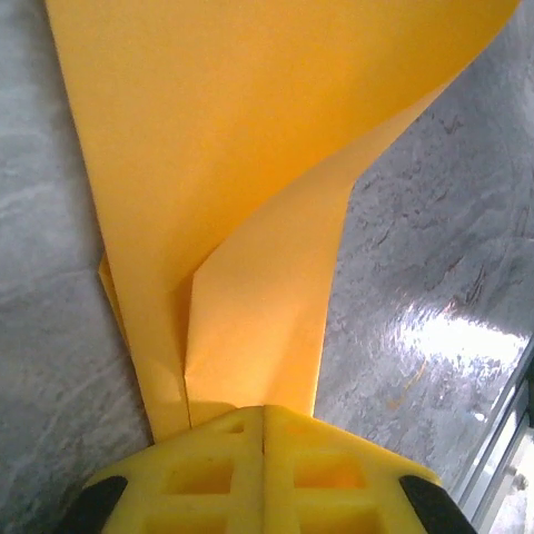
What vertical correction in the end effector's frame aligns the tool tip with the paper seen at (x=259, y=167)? Up: 5.4 cm
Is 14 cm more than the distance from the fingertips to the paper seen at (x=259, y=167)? Yes
